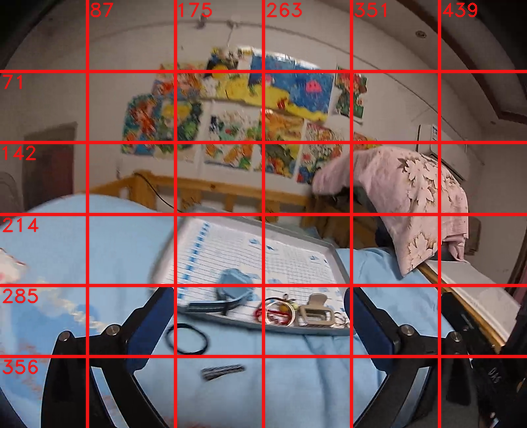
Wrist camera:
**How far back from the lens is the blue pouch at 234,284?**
28.0cm.

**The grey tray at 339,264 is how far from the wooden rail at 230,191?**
79.6cm.

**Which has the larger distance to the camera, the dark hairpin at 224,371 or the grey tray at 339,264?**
The grey tray.

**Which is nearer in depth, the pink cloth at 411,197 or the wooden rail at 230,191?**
The pink cloth.

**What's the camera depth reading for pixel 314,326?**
27.0cm.

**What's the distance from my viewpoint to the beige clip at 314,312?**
28.9cm.

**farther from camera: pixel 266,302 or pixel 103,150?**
Pixel 103,150.

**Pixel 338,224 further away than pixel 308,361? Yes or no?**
Yes.

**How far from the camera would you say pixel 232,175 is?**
110.5cm.

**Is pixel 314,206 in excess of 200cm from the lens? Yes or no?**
No.

